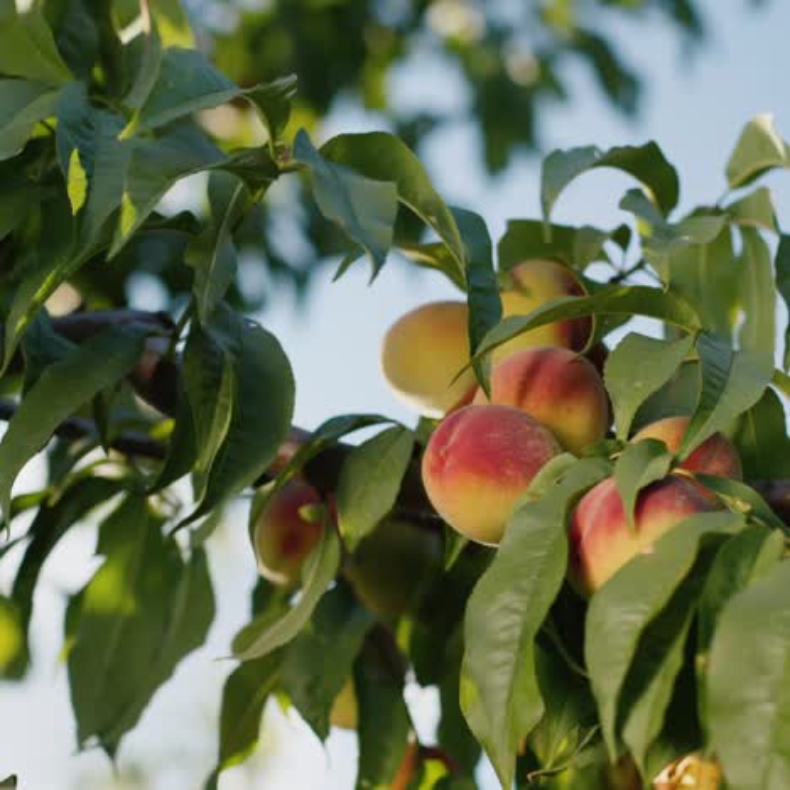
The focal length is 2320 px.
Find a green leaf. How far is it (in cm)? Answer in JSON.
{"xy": [134, 623], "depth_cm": 127.5}
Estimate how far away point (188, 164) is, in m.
0.96
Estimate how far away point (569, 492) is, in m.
0.89
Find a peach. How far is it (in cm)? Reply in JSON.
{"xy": [613, 530], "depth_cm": 88.8}
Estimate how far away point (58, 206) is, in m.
1.02
